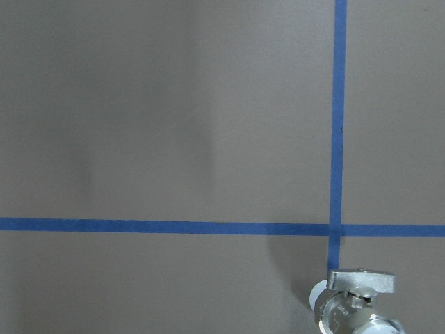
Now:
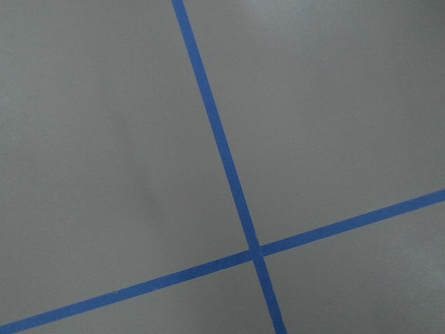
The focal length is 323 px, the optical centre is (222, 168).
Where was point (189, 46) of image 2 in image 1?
out of view
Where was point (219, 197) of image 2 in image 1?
out of view
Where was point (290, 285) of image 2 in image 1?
out of view
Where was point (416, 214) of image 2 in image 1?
[34, 236]
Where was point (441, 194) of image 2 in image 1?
[70, 223]
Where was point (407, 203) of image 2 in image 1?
[28, 220]
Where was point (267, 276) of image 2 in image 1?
out of view
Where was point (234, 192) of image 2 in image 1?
out of view
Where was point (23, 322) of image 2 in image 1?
out of view
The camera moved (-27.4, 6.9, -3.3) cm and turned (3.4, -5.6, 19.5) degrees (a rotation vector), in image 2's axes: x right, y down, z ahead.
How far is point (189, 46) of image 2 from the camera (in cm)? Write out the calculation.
In image 1: out of view, so can't triangulate
Depth by eye ≈ 30.7 cm
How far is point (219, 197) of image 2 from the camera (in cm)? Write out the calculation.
In image 1: out of view, so can't triangulate
Depth by eye ≈ 30.2 cm
